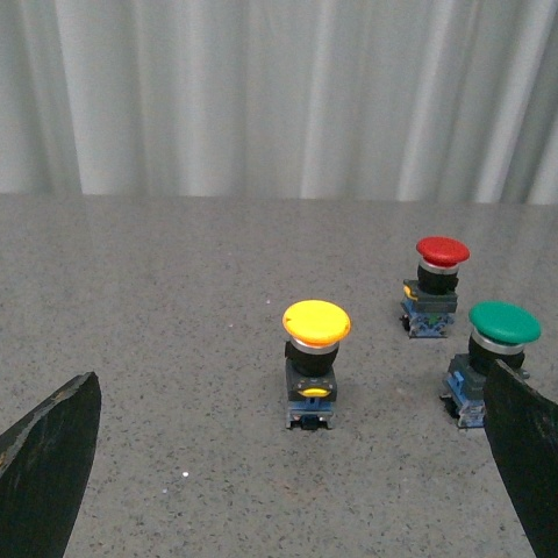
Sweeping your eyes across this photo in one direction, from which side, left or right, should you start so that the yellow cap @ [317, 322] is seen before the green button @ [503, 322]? left
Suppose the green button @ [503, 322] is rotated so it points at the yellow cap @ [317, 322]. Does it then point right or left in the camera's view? left
